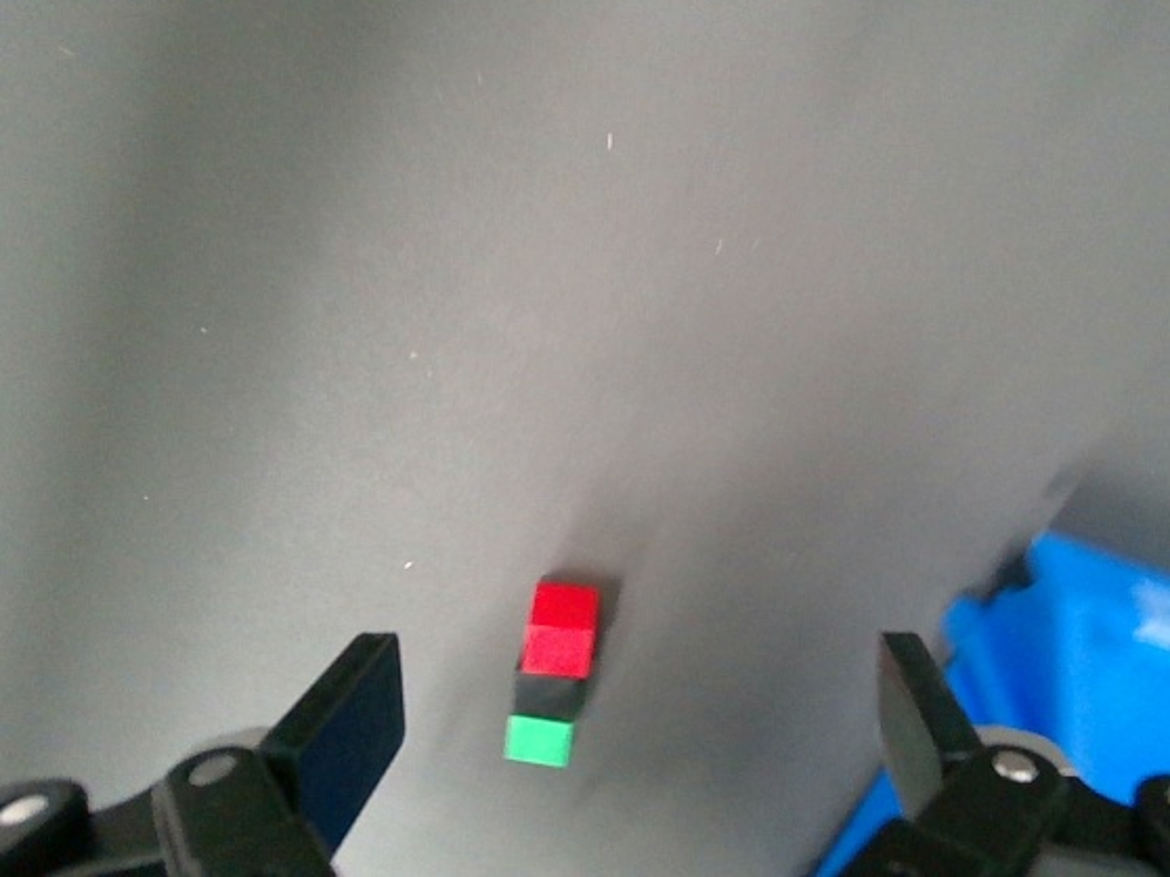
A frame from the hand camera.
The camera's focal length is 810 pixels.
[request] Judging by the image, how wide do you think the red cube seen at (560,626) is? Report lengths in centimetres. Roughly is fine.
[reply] 4 centimetres.
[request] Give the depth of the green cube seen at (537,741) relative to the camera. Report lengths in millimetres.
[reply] 461 millimetres.
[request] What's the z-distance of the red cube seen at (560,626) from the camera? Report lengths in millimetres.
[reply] 431 millimetres.
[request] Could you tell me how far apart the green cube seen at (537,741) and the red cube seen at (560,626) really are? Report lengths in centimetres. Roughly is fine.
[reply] 8 centimetres.
